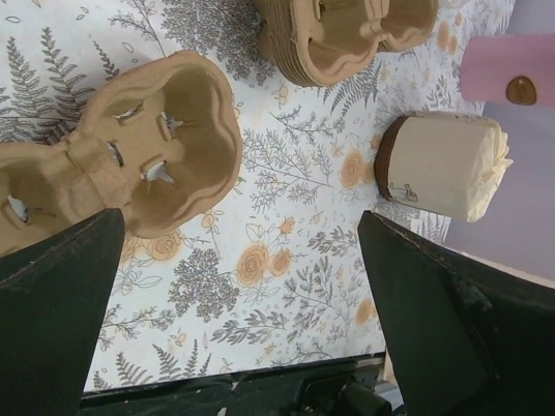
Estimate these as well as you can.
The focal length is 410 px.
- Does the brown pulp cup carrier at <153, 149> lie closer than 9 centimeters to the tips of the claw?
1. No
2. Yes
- 1
